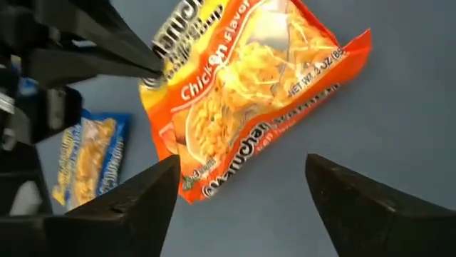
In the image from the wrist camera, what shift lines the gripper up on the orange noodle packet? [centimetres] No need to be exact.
Right: 1 centimeter, up: 4 centimeters
